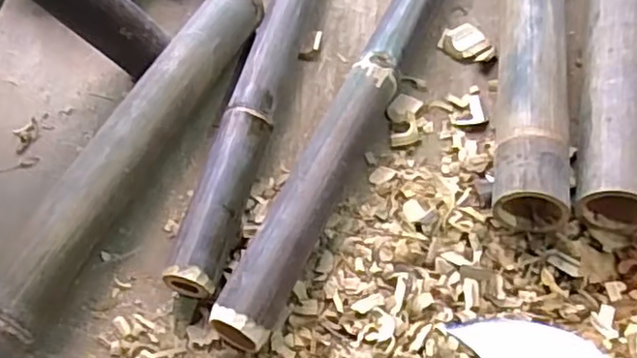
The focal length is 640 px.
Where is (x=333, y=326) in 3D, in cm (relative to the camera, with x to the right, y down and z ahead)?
(1.4, 14.7, 64.3)

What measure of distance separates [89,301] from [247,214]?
193 millimetres

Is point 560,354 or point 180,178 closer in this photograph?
point 560,354

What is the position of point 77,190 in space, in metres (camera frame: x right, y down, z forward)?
(-0.251, 0.012, 0.645)

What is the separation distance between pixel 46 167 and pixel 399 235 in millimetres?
426

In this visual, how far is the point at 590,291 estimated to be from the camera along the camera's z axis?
0.669 metres

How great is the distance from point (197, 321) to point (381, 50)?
0.381 metres

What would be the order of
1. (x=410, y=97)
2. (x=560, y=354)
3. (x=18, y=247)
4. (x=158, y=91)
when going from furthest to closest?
(x=410, y=97) → (x=158, y=91) → (x=18, y=247) → (x=560, y=354)

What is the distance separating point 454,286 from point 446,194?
118 mm

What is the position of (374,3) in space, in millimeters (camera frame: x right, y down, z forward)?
(77, -248, 896)

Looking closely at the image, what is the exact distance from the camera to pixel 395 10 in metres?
0.816

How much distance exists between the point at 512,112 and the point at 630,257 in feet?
0.623

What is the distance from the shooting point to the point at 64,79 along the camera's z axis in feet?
2.673

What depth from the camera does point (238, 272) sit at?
628 millimetres

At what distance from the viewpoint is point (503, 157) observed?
690 mm

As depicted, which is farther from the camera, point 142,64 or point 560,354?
point 142,64

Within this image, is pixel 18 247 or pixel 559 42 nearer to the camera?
pixel 18 247

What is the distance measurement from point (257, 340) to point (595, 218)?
0.381 m

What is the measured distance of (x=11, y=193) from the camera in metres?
0.725

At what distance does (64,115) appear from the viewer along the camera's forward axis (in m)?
0.784

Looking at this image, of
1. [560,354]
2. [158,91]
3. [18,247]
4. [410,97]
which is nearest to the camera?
[560,354]

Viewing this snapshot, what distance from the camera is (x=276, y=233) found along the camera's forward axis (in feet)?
2.092

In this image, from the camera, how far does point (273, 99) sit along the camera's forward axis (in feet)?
2.458
